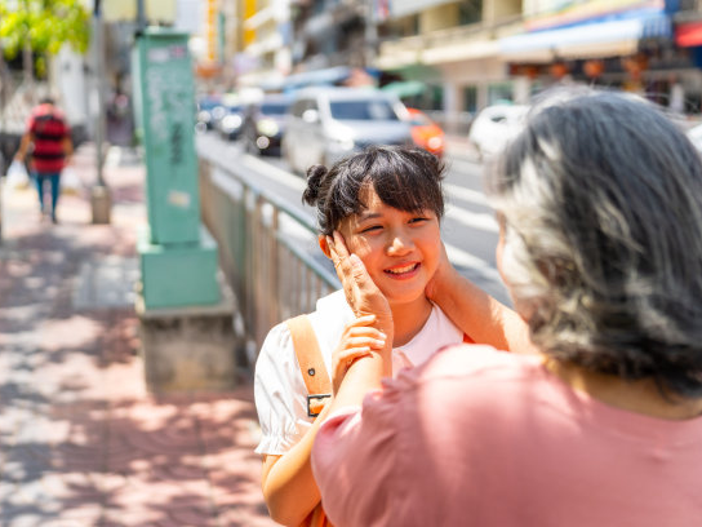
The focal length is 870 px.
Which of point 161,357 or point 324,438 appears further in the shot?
point 161,357

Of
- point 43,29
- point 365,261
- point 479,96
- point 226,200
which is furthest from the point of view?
point 479,96

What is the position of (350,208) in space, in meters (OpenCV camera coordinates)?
(0.00, -0.11, 1.73)

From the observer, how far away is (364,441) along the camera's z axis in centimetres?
120

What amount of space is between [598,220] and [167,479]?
346 centimetres

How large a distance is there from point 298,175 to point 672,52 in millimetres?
11168

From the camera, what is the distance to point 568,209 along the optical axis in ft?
3.69

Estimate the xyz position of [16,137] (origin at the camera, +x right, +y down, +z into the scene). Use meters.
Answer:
(-6.82, -2.56, 17.77)

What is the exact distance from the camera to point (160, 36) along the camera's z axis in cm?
548

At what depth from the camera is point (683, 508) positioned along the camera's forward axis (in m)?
1.19

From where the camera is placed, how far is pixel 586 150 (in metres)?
1.14

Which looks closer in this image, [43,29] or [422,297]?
[422,297]

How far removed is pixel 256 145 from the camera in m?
25.7

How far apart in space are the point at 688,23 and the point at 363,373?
76.3ft

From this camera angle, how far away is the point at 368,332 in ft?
4.75

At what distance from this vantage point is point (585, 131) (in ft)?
3.79

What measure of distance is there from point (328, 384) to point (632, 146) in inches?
31.6

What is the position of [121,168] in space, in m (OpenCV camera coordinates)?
(-5.64, -2.34, 21.45)

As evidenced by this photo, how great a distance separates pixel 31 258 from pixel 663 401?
9.26 meters

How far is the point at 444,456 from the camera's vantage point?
1123 mm

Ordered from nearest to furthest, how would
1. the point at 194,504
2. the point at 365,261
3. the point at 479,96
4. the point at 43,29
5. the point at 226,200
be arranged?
the point at 365,261 < the point at 194,504 < the point at 226,200 < the point at 43,29 < the point at 479,96

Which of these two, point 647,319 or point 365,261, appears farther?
point 365,261

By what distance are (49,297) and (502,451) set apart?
7.25 metres
